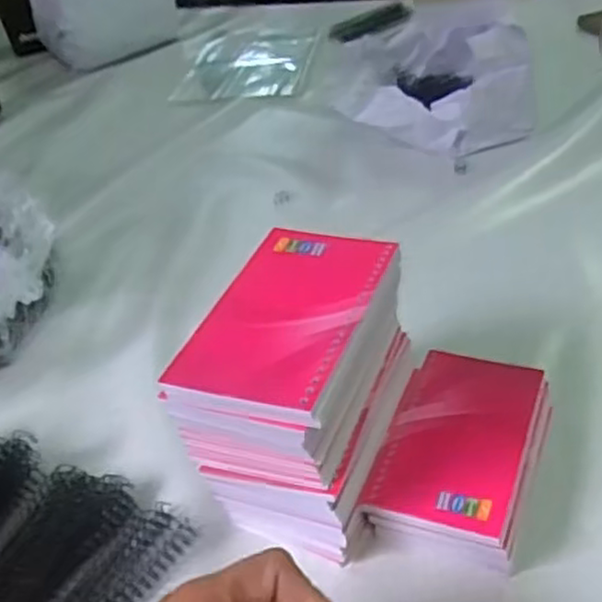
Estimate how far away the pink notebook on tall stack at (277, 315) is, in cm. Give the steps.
Edge pixels: (161, 390), (397, 244)
Actual size ≈ 14.4 cm
Apparent size = √((397 - 161)² + (390 - 244)²) = 278 px
Focal length ≈ 710 px
Distance = focal length × actual size / apparent size = 710 × 14.4 / 278 = 36.8 cm
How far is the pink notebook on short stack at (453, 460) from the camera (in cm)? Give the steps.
Edge pixels: (483, 359), (430, 530)
Actual size ≈ 10.9 cm
Apparent size = √((483 - 430)² + (530 - 359)²) = 179 px
Distance = focal length × actual size / apparent size = 710 × 10.9 / 179 = 43.2 cm
